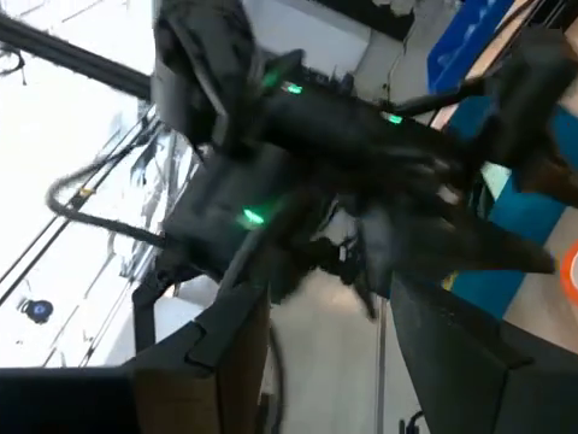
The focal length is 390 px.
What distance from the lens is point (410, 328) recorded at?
92mm

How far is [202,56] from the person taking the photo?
0.673ft

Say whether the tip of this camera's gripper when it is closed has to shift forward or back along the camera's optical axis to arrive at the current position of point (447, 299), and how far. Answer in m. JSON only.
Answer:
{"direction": "back", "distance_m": 0.025}

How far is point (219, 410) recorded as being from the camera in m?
0.060

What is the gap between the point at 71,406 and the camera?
0.036 m

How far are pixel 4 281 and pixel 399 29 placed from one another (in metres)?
3.843

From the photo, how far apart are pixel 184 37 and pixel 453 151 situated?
0.160 meters

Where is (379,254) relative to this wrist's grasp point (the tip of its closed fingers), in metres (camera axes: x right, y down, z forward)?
(0.034, -0.001, 0.084)

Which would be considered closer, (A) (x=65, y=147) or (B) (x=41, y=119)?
(B) (x=41, y=119)

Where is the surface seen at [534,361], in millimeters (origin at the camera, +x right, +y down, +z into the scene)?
(37, 22, 58)

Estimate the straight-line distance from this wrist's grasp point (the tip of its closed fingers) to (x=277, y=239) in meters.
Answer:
0.084

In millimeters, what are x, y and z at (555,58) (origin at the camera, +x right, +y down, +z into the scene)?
(110, -65, 160)

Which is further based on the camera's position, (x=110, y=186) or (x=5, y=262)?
(x=110, y=186)

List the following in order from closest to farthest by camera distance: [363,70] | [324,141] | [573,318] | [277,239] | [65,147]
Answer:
[277,239]
[324,141]
[573,318]
[65,147]
[363,70]

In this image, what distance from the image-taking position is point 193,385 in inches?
1.91

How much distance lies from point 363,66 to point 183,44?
4.204 meters

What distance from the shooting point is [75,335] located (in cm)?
369.6

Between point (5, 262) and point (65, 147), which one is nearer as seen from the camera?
point (5, 262)

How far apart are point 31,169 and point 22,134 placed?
0.942 ft

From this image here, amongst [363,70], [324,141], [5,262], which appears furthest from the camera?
[363,70]

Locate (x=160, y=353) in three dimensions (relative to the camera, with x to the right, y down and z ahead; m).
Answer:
(-0.020, 0.022, 0.062)

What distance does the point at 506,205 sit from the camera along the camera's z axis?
346 mm

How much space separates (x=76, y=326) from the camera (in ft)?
12.197

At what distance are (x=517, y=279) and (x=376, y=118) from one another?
0.835ft

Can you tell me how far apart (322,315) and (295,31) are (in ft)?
9.614

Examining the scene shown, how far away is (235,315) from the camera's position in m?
0.077

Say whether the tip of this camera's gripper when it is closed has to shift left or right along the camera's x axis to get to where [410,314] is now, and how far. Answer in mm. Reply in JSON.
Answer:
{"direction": "right", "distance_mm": 17}
